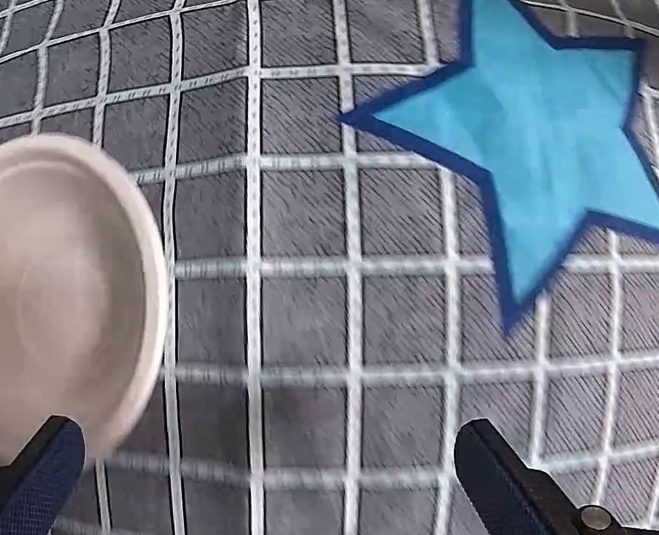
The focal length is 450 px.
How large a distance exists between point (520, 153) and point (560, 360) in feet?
0.319

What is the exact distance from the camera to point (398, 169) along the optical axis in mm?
195

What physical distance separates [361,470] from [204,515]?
0.257ft

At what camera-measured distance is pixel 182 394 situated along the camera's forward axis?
18.9cm

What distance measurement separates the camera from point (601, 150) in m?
0.194

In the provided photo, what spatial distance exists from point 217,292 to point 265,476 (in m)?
0.087

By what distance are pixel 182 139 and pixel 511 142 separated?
0.512ft

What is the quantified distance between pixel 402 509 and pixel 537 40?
244mm

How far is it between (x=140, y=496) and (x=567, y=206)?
0.250 metres

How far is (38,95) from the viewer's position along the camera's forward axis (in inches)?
8.07

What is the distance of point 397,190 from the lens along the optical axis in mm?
194

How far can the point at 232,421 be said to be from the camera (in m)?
0.188

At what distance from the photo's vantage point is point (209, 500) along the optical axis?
0.185 m

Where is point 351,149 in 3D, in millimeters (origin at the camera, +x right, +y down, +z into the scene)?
(11, -53, 196)

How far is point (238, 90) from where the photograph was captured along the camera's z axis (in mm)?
199

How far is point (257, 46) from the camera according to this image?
201 mm

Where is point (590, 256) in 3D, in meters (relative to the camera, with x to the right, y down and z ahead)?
(0.126, -0.007, 0.188)

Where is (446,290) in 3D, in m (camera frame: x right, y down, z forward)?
(0.051, 0.009, 0.189)
